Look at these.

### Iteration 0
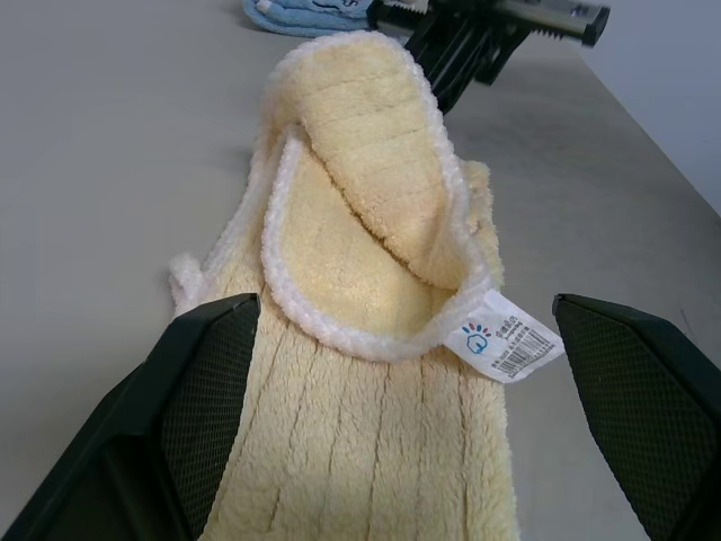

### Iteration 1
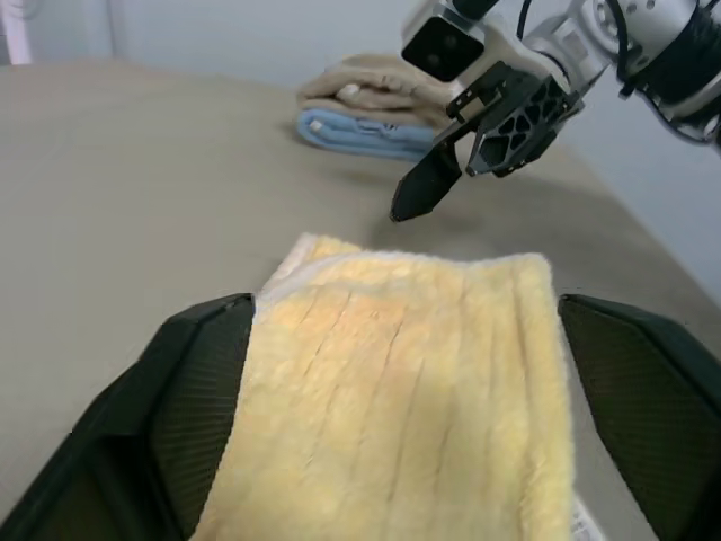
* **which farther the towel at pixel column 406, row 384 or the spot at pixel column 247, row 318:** The towel at pixel column 406, row 384
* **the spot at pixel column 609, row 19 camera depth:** 10.8 in
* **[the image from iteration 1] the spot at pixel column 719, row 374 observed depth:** 2.5 in
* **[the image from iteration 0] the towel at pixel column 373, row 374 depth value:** 5.8 in
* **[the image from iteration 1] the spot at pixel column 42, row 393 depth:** 6.2 in
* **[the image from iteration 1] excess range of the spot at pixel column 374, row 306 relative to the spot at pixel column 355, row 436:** 1.9 in
